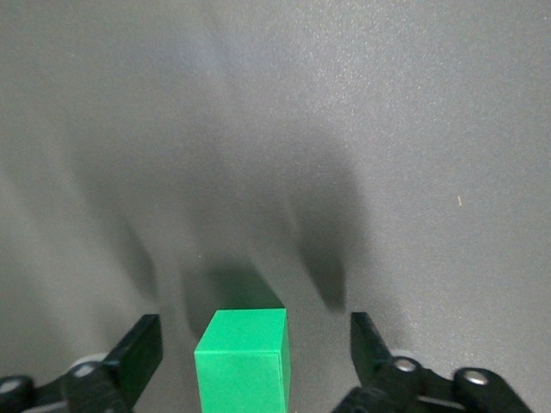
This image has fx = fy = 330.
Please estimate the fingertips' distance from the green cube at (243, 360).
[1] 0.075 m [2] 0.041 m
2
